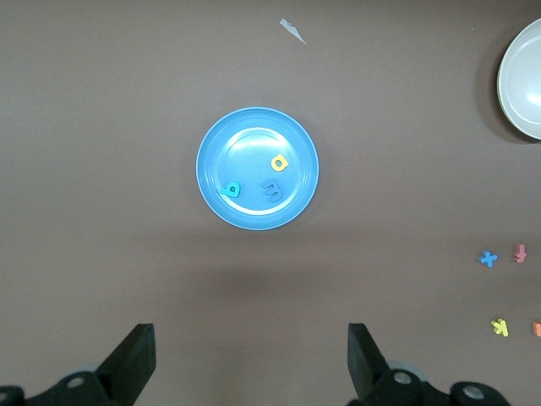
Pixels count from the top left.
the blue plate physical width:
0.20 meters
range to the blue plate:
0.54 meters
